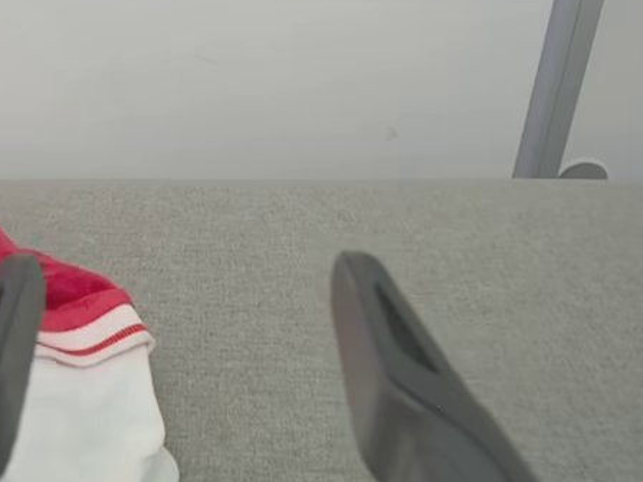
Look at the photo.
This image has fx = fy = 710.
Prompt: Let me know the depth of the spot at (138, 361). I need it in cm.
Response: 21.5 cm

Prompt: am i right that the spot at (429, 30) is further from camera than the spot at (253, 194)
Response: yep

Prompt: Depth of the spot at (304, 242) from the viewer, in cm?
Response: 34.5 cm

Prompt: Report the depth value at the spot at (387, 68). I need it in cm.
Response: 54.7 cm

Prompt: Depth of the spot at (617, 282) from the viewer, in cm?
Response: 34.9 cm

